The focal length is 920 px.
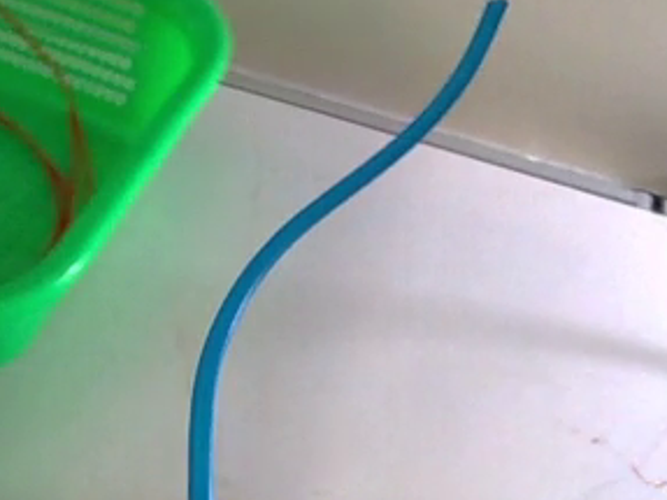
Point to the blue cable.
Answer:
(205,377)

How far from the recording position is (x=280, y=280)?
50.6 centimetres

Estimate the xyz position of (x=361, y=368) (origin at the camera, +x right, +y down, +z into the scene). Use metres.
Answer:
(0.013, 0.061, 0.478)

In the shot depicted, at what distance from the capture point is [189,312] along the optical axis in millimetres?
479

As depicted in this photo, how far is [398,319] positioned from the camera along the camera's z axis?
1.654ft

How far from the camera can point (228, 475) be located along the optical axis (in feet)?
1.388

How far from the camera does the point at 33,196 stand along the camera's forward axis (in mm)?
503

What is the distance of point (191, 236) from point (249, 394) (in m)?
0.107

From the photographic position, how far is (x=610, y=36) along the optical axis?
2.007ft

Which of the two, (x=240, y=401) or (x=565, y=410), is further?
(x=565, y=410)

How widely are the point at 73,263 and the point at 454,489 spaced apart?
8.28 inches

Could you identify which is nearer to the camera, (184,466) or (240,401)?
(184,466)

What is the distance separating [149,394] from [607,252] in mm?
289

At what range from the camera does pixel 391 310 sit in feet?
1.662

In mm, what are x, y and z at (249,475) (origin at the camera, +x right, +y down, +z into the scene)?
(-40, 105, 425)

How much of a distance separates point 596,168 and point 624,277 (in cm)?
15.1

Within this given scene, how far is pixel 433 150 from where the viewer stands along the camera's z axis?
0.600 meters

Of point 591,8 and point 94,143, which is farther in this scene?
point 591,8
